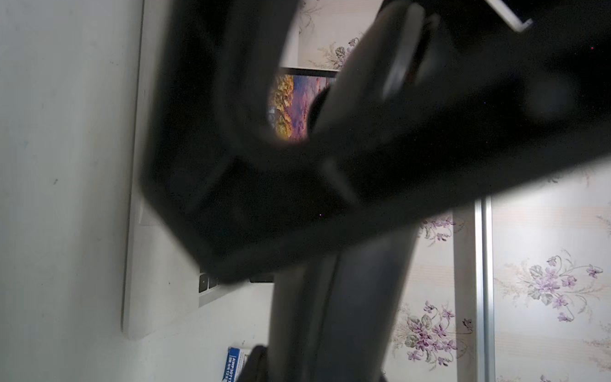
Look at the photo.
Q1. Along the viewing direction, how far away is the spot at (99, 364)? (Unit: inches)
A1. 8.8 inches.

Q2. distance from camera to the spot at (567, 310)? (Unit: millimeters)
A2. 583 millimeters.

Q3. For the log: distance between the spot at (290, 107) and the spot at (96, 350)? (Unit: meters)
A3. 0.348 meters.

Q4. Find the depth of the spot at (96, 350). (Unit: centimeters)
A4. 22.0 centimeters.

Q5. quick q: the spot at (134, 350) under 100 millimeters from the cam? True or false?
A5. False.

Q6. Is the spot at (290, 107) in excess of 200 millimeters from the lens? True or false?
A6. True.

